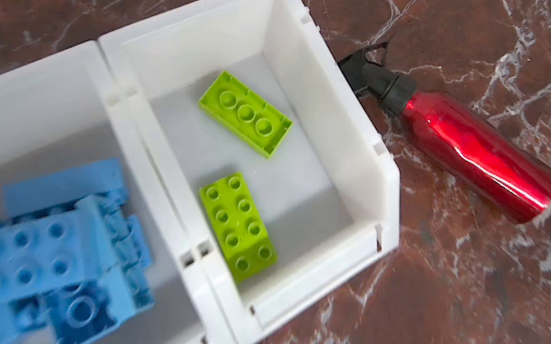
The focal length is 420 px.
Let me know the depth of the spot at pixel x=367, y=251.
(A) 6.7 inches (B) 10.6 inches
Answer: B
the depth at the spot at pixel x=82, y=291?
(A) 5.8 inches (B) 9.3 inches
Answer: B
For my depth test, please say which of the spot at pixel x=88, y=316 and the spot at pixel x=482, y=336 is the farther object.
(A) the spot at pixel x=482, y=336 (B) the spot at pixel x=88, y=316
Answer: A
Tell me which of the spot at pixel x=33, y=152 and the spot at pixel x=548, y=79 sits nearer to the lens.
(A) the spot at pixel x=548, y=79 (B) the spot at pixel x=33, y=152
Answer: B
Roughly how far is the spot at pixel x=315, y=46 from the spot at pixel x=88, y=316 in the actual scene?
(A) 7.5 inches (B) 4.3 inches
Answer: A
